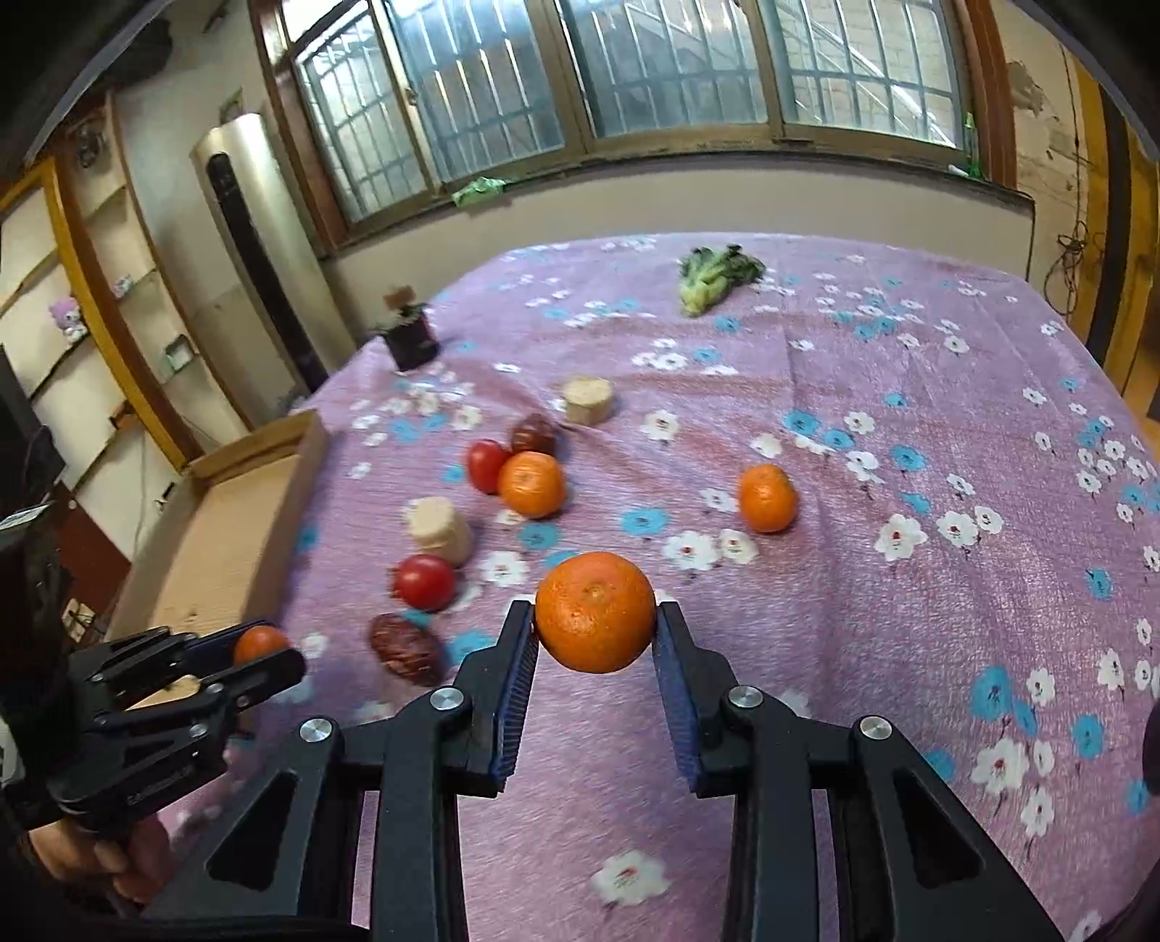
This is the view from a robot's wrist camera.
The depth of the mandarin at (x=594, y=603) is four inches.
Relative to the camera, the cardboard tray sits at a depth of eleven inches.
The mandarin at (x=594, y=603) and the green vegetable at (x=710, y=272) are sixteen inches apart.
